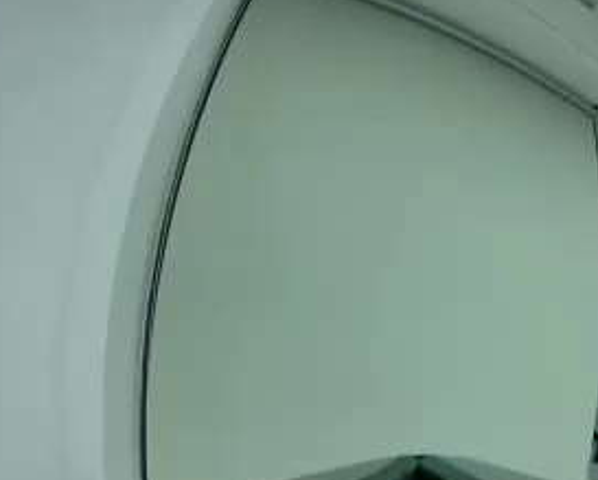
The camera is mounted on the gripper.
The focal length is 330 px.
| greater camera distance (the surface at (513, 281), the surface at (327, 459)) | surface at (513, 281) |
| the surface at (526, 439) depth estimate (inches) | 31 |
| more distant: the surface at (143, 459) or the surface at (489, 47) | surface at (489, 47) |
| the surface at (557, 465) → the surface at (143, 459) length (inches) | 54 |
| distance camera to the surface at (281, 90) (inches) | 39 |
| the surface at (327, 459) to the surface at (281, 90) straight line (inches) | 40 |
